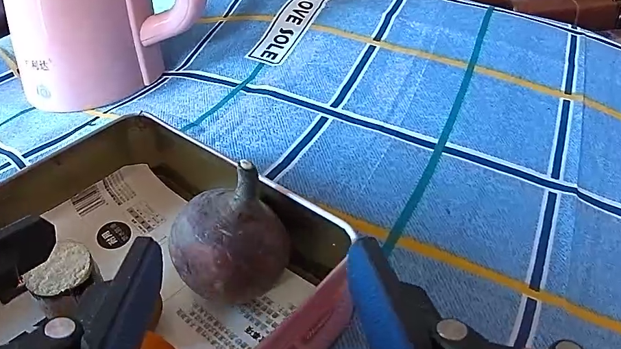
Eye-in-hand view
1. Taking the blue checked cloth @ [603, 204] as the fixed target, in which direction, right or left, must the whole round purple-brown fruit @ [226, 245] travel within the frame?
right
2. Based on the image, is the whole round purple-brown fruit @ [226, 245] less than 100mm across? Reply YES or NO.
YES
